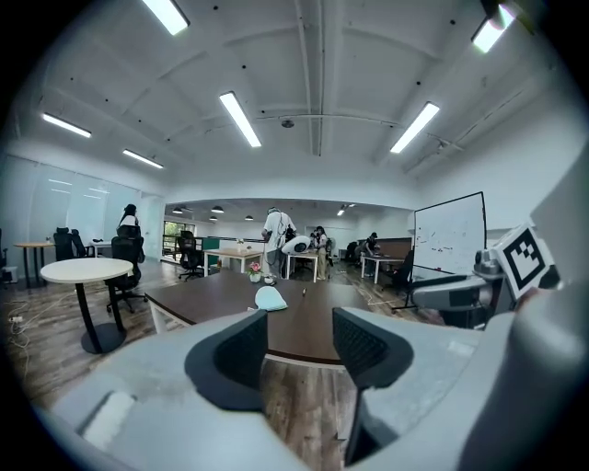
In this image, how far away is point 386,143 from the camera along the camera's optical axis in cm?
239.5

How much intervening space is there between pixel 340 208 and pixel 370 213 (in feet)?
4.074

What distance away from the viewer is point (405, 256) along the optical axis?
3.236 m

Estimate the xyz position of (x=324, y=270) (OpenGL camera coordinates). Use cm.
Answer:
(71.0, -84.9, -377.9)

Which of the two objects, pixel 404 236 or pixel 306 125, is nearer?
pixel 306 125

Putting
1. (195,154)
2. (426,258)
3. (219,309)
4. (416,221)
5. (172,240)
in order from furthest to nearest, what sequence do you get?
(172,240) > (195,154) > (416,221) > (426,258) > (219,309)

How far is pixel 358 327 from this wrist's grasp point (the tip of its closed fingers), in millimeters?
49

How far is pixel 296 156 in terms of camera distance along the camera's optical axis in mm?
3221

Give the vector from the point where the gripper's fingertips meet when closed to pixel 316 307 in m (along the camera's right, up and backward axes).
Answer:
(0.080, -0.293, -0.560)

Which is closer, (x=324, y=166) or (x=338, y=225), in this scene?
(x=324, y=166)

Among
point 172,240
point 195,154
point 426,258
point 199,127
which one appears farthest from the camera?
point 172,240

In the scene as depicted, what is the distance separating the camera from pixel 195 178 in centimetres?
356.0

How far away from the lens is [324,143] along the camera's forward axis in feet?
9.029

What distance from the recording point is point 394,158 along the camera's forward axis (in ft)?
8.917

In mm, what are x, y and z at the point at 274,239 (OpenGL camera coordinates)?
(-357, 12, -2033)

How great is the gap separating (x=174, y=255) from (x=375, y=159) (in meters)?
6.959

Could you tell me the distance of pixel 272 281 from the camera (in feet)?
3.369

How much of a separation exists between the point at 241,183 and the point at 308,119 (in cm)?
226.9

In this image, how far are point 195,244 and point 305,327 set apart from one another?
322.0 centimetres

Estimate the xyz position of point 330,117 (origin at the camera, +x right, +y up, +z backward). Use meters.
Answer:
(0.480, 1.858, -1.654)

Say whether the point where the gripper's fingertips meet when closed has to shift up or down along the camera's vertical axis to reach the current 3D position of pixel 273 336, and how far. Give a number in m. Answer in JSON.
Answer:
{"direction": "down", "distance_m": 0.280}

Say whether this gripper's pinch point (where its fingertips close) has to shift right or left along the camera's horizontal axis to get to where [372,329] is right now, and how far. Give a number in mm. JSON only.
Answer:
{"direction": "right", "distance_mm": 30}

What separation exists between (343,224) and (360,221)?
2.288ft

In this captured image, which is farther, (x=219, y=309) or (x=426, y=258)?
(x=426, y=258)

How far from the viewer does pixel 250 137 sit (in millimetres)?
1947

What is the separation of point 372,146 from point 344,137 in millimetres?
707

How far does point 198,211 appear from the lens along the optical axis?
4554 millimetres
